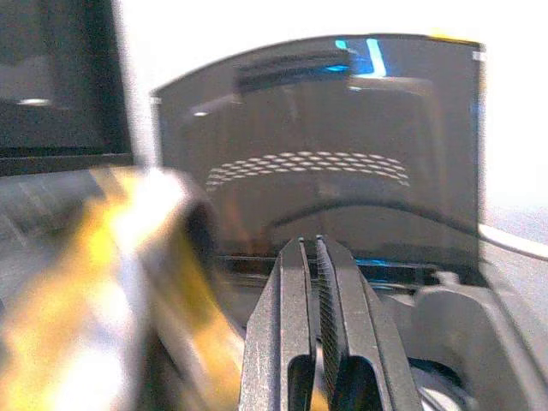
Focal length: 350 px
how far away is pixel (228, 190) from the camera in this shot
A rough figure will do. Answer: 49 cm.
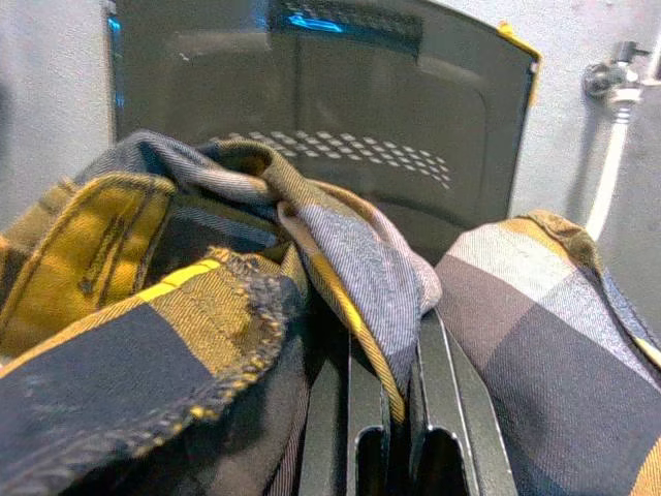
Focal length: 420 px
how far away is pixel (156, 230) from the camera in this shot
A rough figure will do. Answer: 10 cm.
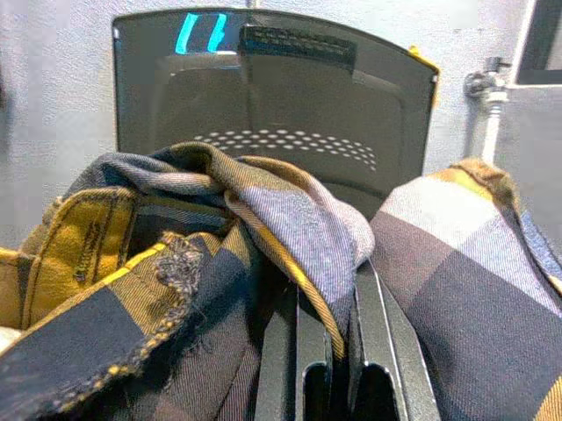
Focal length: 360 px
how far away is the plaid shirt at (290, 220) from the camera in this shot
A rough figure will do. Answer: 8 cm.
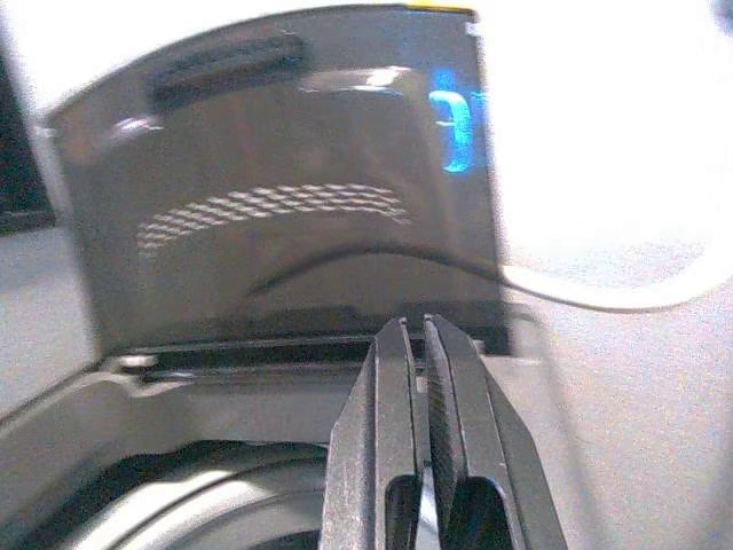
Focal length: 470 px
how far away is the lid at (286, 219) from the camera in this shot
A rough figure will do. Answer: 47 cm.
